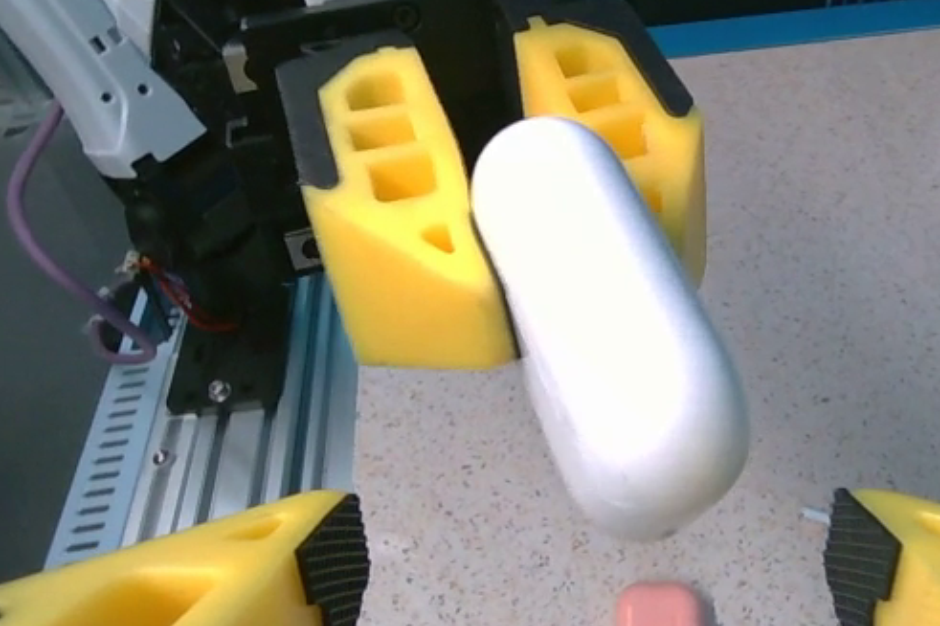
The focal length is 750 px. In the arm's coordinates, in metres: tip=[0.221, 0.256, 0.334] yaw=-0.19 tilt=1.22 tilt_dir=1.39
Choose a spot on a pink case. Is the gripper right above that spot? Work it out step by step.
Pink case: at (661, 617)
Going straight down, the gripper lands at: (595, 529)
Offset right in the picture ≈ 0.030 m
Offset up in the picture ≈ 0.085 m (as if seen from straight overhead; perspective puts the point's pixel below the landing spot)
Picture right, in the arm's axes = (cos(yaw), sin(yaw)) = (cos(-0.19), sin(-0.19)) = (0.982, -0.189)
Picture up, in the arm's axes = (-sin(yaw), cos(yaw)) = (0.189, 0.982)
Move = offset right · picture right + offset up · picture up = 0.030 · (0.982, -0.189) + 0.085 · (0.189, 0.982) = (0.046, 0.078) m
New position = tip + move = (0.221, 0.256) + (0.046, 0.078) = (0.267, 0.334) m
Length of the move = √(0.046² + 0.078²) = 0.091 m
Lined up (within 0.02 m)? 0.091 ≥ 0.02, so no
